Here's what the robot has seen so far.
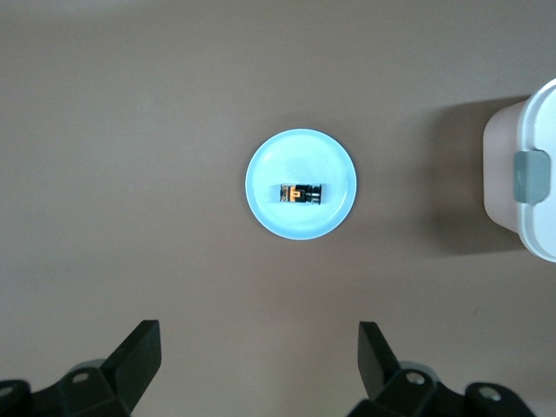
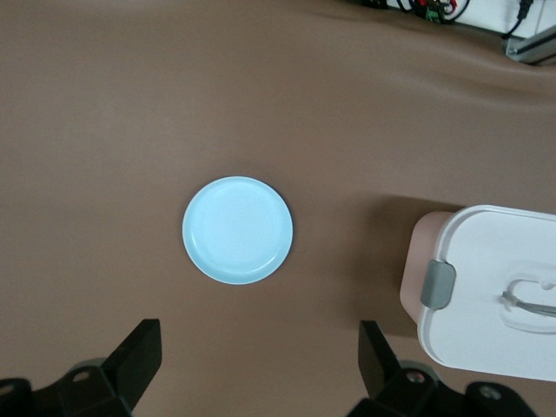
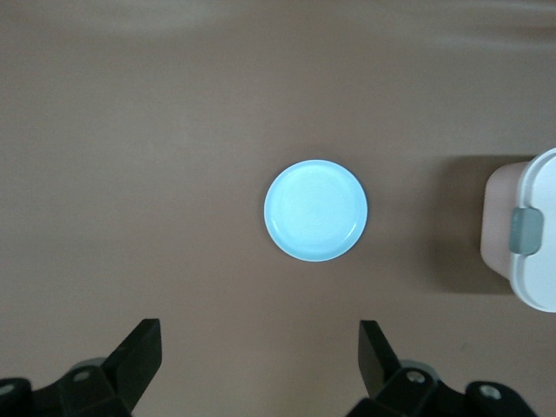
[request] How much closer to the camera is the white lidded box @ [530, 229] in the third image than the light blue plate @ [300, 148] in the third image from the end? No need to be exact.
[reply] 11 centimeters.
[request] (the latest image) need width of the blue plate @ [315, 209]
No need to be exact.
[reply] 19 centimeters.
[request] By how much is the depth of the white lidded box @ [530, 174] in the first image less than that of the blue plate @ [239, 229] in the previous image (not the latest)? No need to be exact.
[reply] 18 centimeters.
